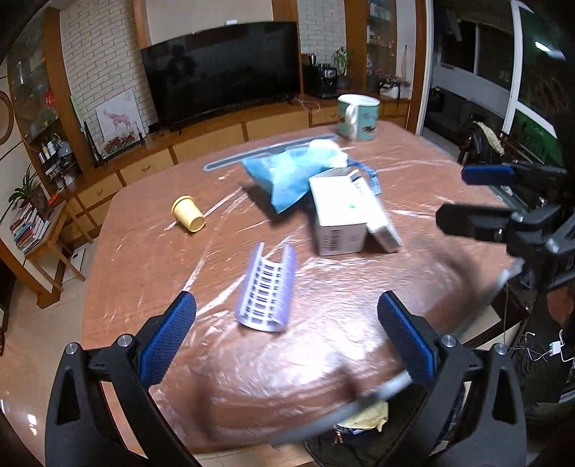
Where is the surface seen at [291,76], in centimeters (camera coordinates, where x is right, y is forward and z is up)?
(5.0, 154.2, 136.6)

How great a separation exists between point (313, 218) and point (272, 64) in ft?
5.944

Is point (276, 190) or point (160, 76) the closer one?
point (276, 190)

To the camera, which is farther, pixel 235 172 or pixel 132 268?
pixel 235 172

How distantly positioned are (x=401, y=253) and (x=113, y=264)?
35.6 cm

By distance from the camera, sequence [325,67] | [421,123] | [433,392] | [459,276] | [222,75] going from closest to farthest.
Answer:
[433,392], [459,276], [222,75], [325,67], [421,123]

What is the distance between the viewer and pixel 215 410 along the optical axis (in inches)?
4.85

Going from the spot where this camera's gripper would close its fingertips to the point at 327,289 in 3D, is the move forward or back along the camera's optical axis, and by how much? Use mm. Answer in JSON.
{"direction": "forward", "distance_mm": 63}

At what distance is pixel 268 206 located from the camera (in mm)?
278

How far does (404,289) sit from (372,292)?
3.4 centimetres

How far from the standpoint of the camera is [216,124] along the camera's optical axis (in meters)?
1.484

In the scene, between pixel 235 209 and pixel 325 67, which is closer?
pixel 235 209

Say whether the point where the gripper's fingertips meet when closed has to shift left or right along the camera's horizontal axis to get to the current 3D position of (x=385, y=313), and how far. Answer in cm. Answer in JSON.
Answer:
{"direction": "right", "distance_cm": 5.1}

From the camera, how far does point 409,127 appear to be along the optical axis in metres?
2.211

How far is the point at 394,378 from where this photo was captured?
13.1 cm

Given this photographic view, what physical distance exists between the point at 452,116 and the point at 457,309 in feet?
11.597

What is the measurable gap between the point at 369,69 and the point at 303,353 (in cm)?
277.0

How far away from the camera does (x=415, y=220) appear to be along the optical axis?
0.798 ft

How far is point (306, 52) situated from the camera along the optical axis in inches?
64.68

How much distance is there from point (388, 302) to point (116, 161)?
6.604 feet

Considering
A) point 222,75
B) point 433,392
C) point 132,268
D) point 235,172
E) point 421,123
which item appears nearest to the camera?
point 433,392

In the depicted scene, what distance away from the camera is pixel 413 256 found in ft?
0.684

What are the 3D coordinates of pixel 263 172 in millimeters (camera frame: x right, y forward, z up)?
(-25, 239, 70)

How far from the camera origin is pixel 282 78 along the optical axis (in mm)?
1535

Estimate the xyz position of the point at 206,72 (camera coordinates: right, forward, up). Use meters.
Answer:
(-0.602, 1.252, 1.229)

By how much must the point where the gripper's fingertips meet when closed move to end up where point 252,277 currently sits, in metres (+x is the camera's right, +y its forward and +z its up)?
(-0.026, 0.038, 0.002)

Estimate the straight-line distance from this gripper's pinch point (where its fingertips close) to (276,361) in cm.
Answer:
6.8
